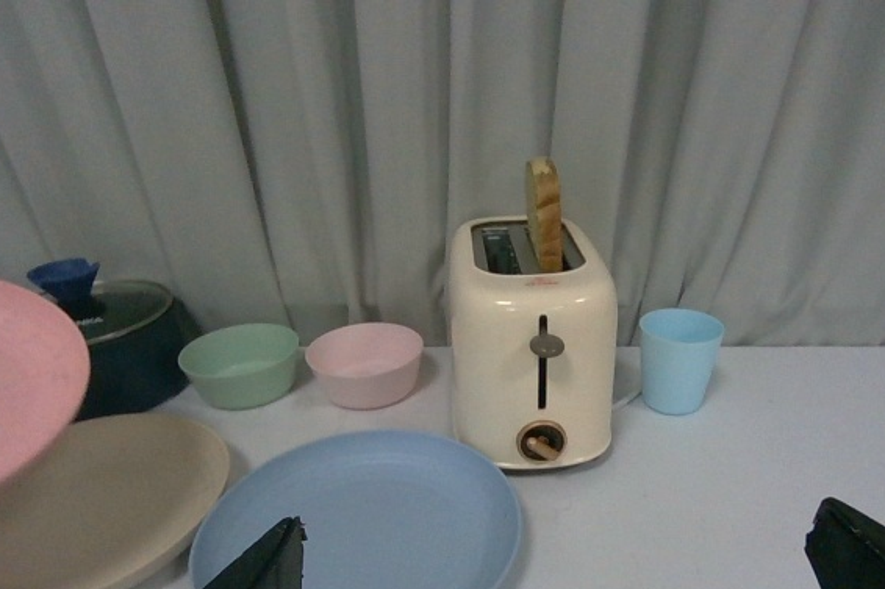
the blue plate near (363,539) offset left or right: left by 9 centimetres
